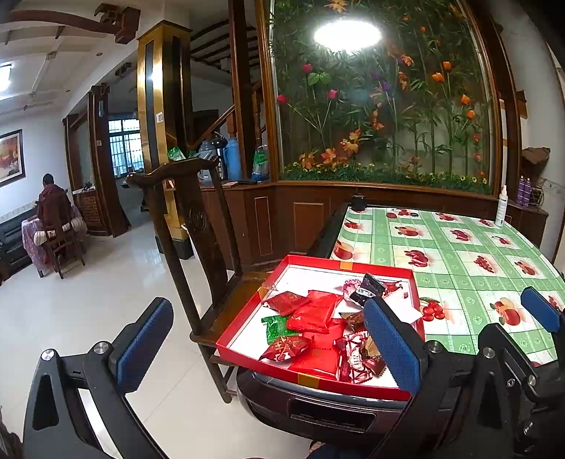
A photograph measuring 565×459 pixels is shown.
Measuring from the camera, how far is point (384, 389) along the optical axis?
0.563 feet

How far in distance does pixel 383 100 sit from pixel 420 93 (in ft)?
0.964

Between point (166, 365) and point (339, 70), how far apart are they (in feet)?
7.105

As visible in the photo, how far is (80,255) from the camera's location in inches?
81.16

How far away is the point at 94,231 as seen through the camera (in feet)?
9.717

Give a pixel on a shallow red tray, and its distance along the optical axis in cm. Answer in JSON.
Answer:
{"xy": [242, 324], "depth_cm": 30.5}

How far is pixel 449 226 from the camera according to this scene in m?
0.654

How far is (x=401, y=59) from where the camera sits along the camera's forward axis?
1.077 m

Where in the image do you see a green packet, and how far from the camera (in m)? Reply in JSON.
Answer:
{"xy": [277, 327], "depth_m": 0.290}

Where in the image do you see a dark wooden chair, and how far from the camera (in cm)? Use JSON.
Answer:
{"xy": [201, 226], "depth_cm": 70.1}

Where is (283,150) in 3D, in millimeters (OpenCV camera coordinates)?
(13, -604, 1651)

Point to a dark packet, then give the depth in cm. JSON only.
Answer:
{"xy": [368, 287], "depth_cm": 33.7}

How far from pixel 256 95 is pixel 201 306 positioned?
1739mm

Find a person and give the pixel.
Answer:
(53, 208)

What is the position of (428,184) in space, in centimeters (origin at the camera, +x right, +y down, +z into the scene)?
(105.0, -32.4, 135.4)

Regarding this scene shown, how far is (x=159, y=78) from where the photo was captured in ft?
5.055

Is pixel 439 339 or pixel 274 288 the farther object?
pixel 274 288

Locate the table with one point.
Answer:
[462, 249]

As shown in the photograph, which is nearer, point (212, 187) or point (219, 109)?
point (212, 187)

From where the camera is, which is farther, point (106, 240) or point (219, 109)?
point (219, 109)

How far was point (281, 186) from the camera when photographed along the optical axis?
5.467 feet

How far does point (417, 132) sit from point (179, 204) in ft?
5.099

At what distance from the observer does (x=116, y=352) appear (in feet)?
0.179
